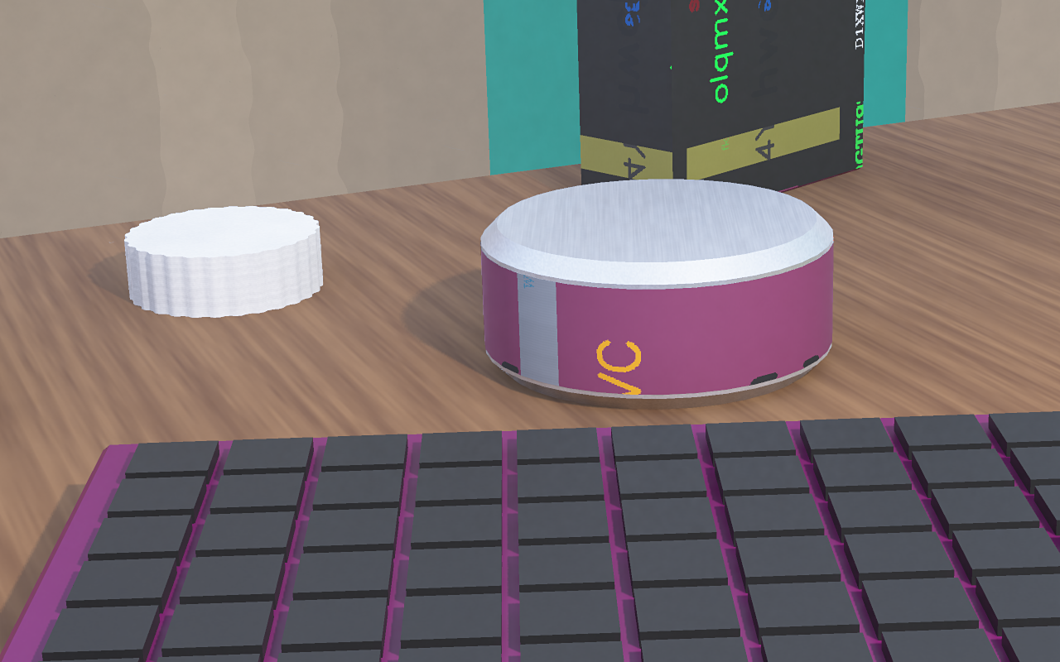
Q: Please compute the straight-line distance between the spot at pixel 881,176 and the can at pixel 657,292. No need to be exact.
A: 23cm
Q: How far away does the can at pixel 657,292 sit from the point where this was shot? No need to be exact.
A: 46cm
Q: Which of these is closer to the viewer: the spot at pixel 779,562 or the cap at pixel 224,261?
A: the spot at pixel 779,562
